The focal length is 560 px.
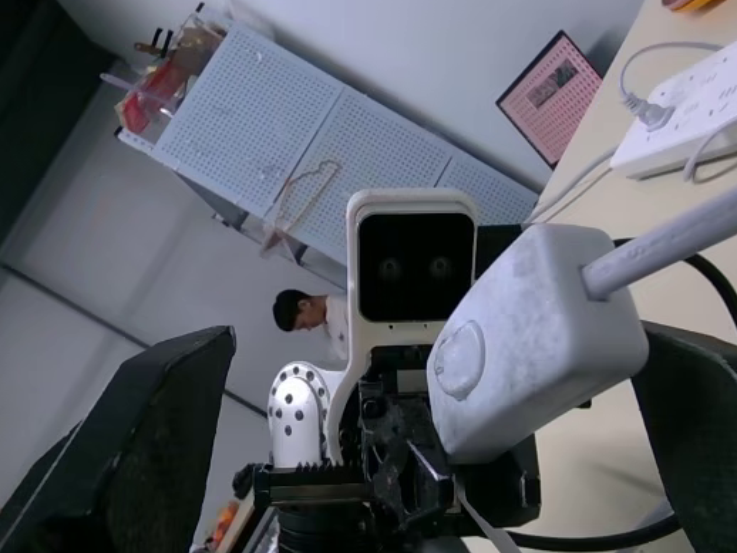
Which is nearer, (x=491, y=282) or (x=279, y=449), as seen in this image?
(x=491, y=282)

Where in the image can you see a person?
[308,316]

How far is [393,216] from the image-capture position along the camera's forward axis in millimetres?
189

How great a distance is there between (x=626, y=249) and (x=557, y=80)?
46.12 inches

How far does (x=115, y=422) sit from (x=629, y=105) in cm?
51.2

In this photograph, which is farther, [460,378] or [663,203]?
[663,203]

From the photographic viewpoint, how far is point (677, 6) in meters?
0.632

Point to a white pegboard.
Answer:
(349, 164)

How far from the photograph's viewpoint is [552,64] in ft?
3.602

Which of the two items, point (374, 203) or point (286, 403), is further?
point (286, 403)

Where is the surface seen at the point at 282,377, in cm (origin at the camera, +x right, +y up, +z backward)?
(-4.7, -5.6, -30.6)

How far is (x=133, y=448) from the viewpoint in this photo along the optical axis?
0.062m

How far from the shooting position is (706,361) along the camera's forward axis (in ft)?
0.241

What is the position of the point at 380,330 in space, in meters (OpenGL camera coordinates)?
(0.004, -0.019, -0.199)

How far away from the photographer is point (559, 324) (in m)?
0.071

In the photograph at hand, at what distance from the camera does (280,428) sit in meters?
0.285

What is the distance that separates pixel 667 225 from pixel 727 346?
24 millimetres

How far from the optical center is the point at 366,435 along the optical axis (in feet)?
0.525

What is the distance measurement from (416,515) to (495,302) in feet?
0.150
